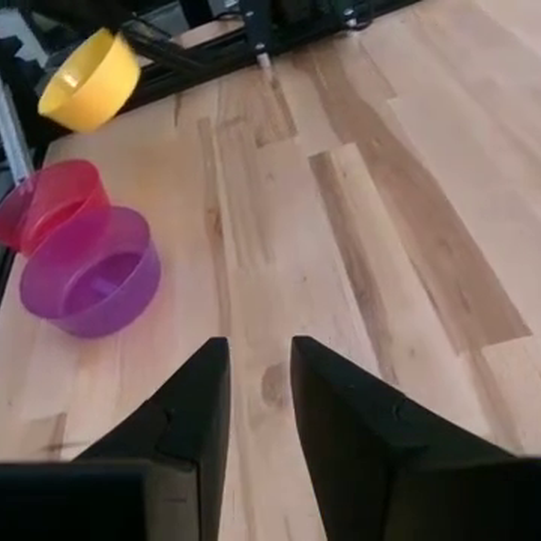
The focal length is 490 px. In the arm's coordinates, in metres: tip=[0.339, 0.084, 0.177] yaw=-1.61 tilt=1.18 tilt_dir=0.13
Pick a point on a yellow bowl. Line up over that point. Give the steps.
Yellow bowl: pixel (71, 99)
Where the gripper would land: below the image
Error right in the image ≈ -0.185 m
Error up in the image ≈ 0.376 m
Image right, in the arm's axes = (cos(yaw), sin(yaw)) = (cos(-1.61), sin(-1.61)) = (-0.039, -0.999)
Image up, in the arm's axes = (-sin(yaw), cos(yaw)) = (0.999, -0.039)
Move = error right × image right + error up × image up = -0.185 × (-0.039, -0.999) + 0.376 × (0.999, -0.039) = (0.383, 0.170) m
Goal = tip + move = (0.339, 0.084) + (0.383, 0.170) = (0.722, 0.254) m
Length of the move = √(0.383² + 0.170²) = 0.419 m
Lined up to begin with (within 0.02 m)? 0.419 ≥ 0.02, so no
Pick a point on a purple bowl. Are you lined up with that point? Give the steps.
Purple bowl: pixel (92, 271)
Where the gripper would land: below the image
Error right in the image ≈ -0.206 m
Error up in the image ≈ 0.258 m
Image right, in the arm's axes = (cos(yaw), sin(yaw)) = (cos(-1.61), sin(-1.61)) = (-0.039, -0.999)
Image up, in the arm's axes = (-sin(yaw), cos(yaw)) = (0.999, -0.039)
Move = error right × image right + error up × image up = -0.206 × (-0.039, -0.999) + 0.258 × (0.999, -0.039) = (0.266, 0.196) m
Goal = tip + move = (0.339, 0.084) + (0.266, 0.196) = (0.605, 0.280) m
Length of the move = √(0.266² + 0.196²) = 0.330 m
Lined up (within 0.02 m)? 0.330 ≥ 0.02, so no
